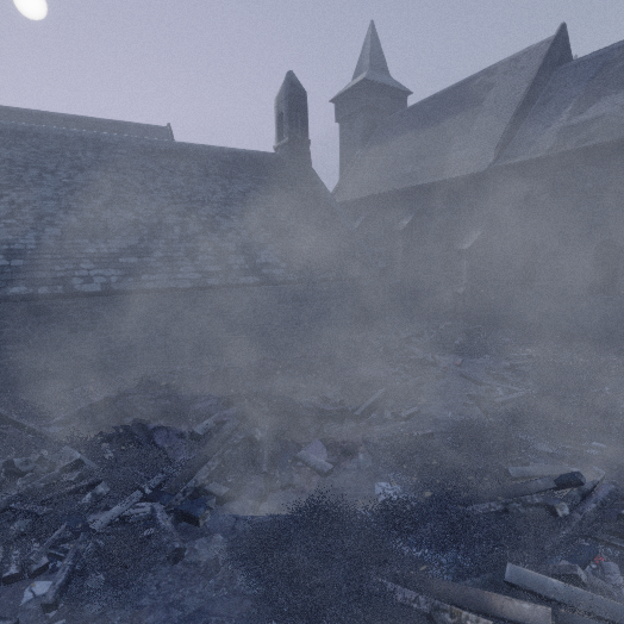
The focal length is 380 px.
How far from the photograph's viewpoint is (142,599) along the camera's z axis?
427cm

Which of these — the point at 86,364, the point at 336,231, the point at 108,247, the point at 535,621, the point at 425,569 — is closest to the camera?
the point at 535,621

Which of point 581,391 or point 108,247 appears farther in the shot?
point 108,247

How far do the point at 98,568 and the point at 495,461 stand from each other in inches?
235

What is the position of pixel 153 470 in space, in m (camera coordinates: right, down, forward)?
(-2.71, 2.72, 6.45)

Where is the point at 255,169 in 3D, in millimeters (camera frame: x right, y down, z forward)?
(-2740, -6928, 19135)

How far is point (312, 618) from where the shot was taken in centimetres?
371

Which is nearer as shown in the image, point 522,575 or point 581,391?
point 522,575

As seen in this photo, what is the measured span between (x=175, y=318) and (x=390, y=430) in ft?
28.4

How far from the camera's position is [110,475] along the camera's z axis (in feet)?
20.6

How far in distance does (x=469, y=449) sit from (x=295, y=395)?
4372 mm

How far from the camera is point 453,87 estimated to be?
22.6 m

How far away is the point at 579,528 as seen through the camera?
4.80 m

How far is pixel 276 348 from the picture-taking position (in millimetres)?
15126

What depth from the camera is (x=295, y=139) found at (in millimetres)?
20392

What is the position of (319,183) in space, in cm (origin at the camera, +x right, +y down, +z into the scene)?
(43, -654, 1997)

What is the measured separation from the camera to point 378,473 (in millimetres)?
6593

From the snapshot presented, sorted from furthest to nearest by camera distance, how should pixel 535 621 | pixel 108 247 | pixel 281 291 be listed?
1. pixel 281 291
2. pixel 108 247
3. pixel 535 621

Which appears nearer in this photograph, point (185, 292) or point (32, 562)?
point (32, 562)

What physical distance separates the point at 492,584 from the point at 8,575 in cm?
568

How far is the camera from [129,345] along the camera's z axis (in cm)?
1255

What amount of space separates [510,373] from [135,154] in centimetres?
1712

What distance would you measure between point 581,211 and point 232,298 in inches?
513
